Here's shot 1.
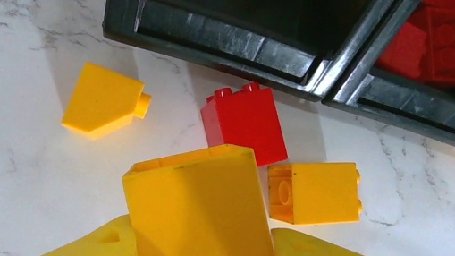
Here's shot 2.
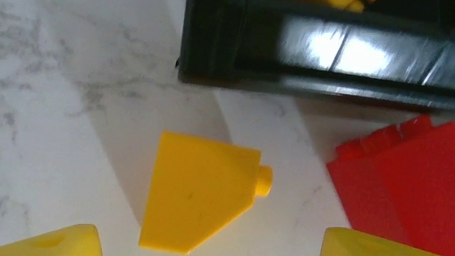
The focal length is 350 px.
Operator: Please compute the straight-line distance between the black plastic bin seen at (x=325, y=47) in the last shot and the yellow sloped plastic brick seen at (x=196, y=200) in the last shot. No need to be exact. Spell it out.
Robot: Six centimetres
